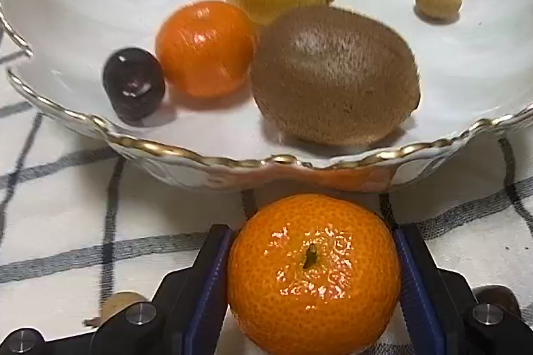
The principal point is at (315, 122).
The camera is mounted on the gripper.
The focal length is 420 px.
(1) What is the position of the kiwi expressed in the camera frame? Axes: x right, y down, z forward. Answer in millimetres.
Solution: 8, -18, 142
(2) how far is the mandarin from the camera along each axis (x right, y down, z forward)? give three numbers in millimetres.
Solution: 0, 35, 93
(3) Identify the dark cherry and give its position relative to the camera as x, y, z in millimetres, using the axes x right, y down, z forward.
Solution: -71, -17, 154
